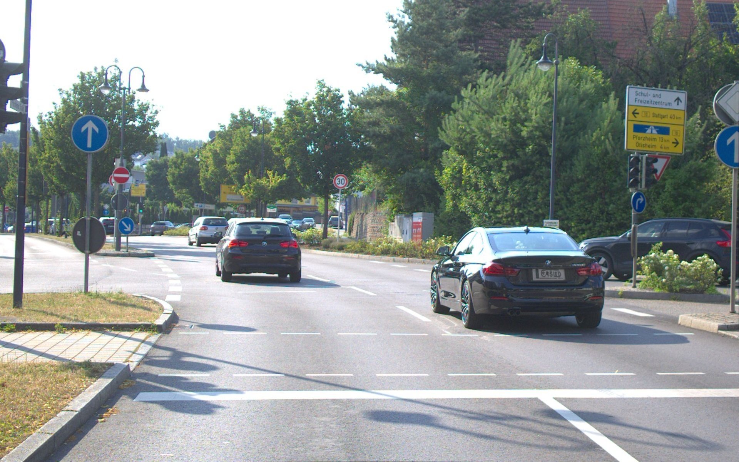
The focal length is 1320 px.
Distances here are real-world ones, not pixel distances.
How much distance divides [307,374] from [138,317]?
18.2 ft

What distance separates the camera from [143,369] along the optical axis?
488 inches

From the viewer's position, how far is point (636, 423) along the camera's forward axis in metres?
9.76

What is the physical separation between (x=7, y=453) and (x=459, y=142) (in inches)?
1602

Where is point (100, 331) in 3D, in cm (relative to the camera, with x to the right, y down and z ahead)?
(-325, 127, 1608)

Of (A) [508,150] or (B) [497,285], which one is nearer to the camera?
(B) [497,285]

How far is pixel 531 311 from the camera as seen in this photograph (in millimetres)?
16587

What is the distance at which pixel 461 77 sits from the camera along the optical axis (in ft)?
183

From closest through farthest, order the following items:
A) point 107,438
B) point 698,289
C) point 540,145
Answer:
point 107,438 < point 698,289 < point 540,145

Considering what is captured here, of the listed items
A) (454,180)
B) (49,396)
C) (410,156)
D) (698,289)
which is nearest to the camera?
(49,396)

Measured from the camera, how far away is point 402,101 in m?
56.2

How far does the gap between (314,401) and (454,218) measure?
127 ft

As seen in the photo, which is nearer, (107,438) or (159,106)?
(107,438)

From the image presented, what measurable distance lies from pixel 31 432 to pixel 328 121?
48134 mm

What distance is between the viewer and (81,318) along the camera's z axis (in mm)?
16938

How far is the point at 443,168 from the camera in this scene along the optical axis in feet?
179

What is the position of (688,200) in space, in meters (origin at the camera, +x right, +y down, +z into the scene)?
(9.35, -0.75, 38.37)

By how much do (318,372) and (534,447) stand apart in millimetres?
4264

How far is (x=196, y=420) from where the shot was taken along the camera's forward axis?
32.0ft

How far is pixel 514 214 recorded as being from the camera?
4489 centimetres

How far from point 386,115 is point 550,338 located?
136 feet

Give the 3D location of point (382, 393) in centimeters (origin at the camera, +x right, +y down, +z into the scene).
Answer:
(13, 140, 1112)
